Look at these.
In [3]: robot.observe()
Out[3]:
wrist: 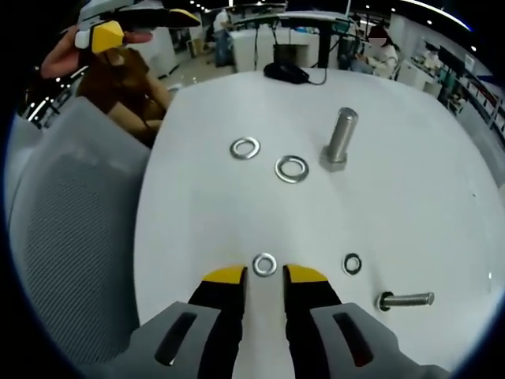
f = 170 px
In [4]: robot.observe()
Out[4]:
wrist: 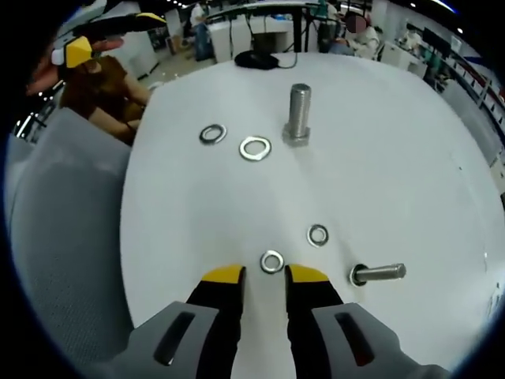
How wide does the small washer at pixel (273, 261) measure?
1.9 centimetres.
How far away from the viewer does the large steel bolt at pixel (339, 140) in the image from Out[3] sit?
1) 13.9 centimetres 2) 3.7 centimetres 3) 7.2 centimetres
1)
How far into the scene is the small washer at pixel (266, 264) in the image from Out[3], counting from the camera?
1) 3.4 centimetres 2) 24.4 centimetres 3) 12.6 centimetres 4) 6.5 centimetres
3)
